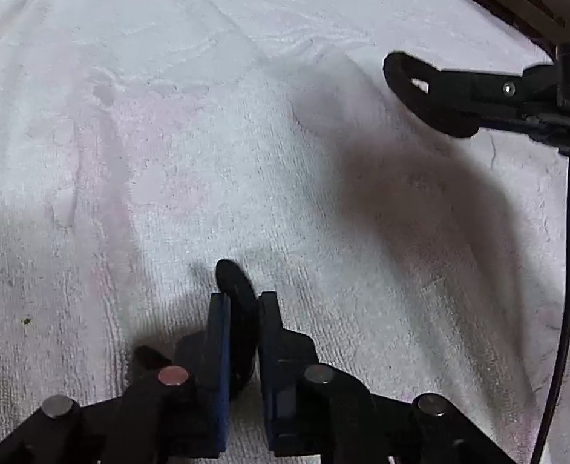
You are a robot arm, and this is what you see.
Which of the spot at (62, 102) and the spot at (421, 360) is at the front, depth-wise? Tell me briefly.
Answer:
The spot at (421, 360), I think.
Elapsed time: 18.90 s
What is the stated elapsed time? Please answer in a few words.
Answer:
18.90 s
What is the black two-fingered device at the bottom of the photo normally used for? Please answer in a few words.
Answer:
Grasping and holding objects
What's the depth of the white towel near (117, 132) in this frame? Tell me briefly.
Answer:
Maybe 15.6 centimeters.
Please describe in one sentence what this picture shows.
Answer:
The picture shows a black gripper at the bottom with a dark object at its fingers, above a pale, wrinkled cloth, with another black device and a dark looped object at the upper right.
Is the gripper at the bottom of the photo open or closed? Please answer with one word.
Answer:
Closed
